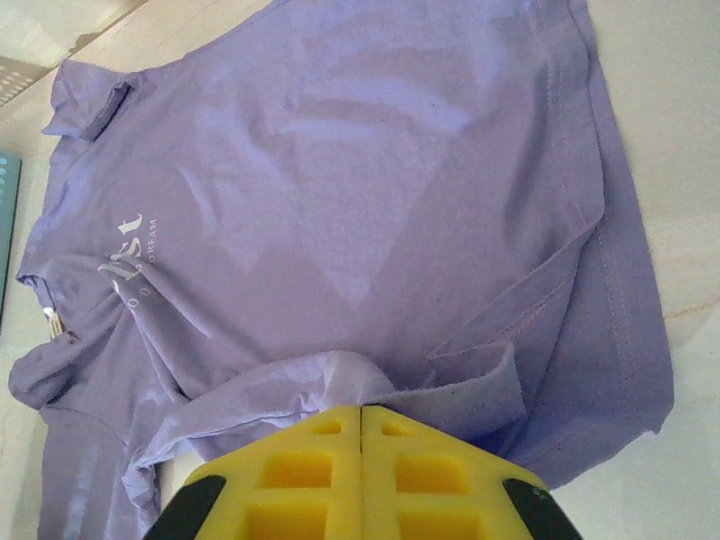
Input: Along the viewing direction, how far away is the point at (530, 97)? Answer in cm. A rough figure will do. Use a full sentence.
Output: Along the camera's viewing axis, the point at (530, 97) is 25 centimeters out.
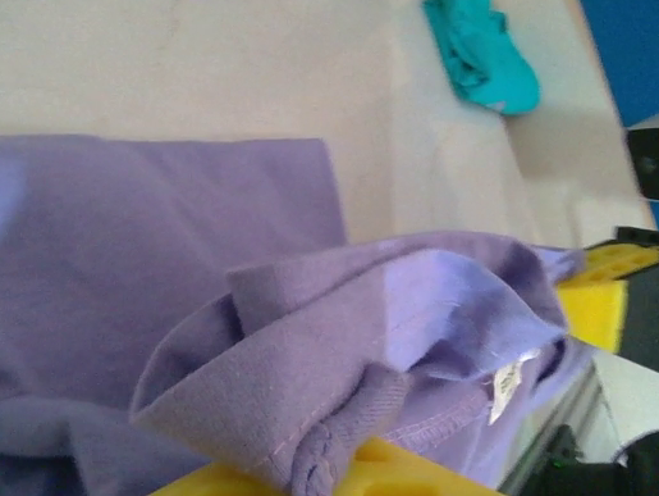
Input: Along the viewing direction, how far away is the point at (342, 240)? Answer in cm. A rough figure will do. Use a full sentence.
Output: Along the camera's viewing axis, the point at (342, 240) is 33 centimeters out.
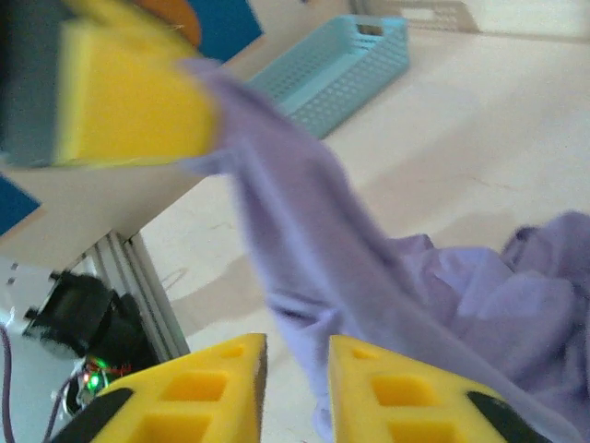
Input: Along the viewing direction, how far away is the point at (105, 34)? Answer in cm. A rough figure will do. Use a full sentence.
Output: Along the camera's viewing axis, the point at (105, 34) is 9 centimeters out.
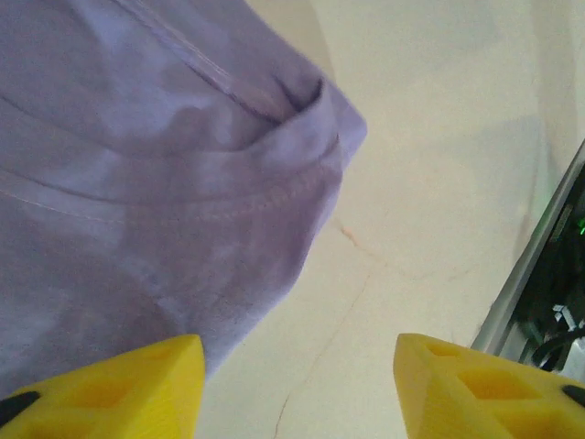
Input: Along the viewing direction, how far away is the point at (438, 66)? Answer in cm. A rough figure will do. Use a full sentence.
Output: Along the camera's viewing axis, the point at (438, 66) is 23 centimeters out.
